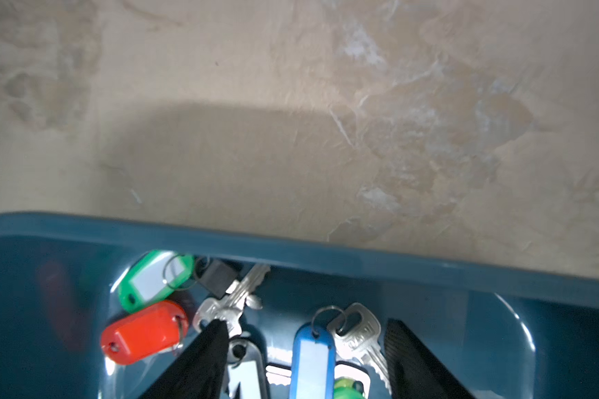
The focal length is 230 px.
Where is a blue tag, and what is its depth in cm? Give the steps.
Position in the image: (313, 358)
Edge pixels: (291, 367), (334, 370)
Size in pixels = √((334 − 291)² + (370 − 367)²) = 43 px
Actual size ≈ 2.1 cm
Distance = focal length × actual size ÷ size in pixels = 230 × 2.1 ÷ 43 = 11.2 cm
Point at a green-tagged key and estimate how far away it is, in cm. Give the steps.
Position in the image: (143, 288)
Edge pixels: (140, 259), (168, 295)
Size in pixels = √((168 − 140)² + (295 − 259)²) = 46 px
Actual size ≈ 2.3 cm
Distance = focal length × actual size ÷ size in pixels = 230 × 2.3 ÷ 46 = 11.5 cm
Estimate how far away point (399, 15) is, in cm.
11.8
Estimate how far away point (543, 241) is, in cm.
11.5
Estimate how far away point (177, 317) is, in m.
0.117
